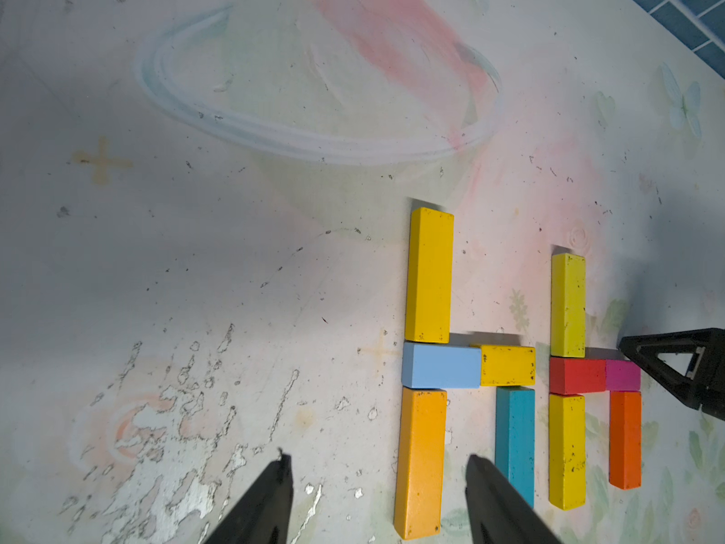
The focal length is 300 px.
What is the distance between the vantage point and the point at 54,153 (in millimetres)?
162

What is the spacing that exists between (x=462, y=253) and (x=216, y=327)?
0.181 meters

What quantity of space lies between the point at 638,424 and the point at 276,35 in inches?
17.60

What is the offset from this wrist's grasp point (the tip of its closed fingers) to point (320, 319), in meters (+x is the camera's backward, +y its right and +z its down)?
(-0.106, -0.033, -0.026)

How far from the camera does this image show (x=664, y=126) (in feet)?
1.234

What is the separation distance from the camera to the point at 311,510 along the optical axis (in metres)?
0.185

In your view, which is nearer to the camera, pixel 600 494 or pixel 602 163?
pixel 600 494

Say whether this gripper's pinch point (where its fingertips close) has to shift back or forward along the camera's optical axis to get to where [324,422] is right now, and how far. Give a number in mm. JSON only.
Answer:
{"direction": "forward", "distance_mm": 101}

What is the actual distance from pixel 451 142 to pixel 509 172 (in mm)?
64

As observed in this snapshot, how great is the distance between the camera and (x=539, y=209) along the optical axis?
0.280 meters

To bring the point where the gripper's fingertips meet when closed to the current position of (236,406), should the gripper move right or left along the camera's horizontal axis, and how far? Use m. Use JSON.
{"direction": "left", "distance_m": 0.078}

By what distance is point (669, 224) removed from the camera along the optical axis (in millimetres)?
362

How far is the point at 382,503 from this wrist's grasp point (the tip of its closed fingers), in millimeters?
143

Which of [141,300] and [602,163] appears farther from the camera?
[602,163]

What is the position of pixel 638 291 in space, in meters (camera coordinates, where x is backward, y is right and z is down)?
(-0.327, 0.313, 0.021)

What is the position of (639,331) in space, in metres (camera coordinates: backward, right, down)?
(-0.322, 0.312, 0.063)

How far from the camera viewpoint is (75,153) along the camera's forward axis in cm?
16.5

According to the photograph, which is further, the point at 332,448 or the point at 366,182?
the point at 366,182

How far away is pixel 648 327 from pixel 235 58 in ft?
1.519

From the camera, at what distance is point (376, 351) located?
0.210 metres

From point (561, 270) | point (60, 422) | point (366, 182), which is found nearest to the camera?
point (60, 422)

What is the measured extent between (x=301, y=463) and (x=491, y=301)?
18.2 cm

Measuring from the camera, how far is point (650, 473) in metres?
0.312

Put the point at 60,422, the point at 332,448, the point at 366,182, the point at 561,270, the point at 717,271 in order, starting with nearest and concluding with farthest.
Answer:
the point at 60,422, the point at 332,448, the point at 366,182, the point at 561,270, the point at 717,271

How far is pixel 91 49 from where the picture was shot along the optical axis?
0.172 metres

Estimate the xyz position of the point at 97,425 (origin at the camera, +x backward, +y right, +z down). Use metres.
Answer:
(-0.156, -0.131, 0.071)

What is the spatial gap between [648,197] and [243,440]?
477 millimetres
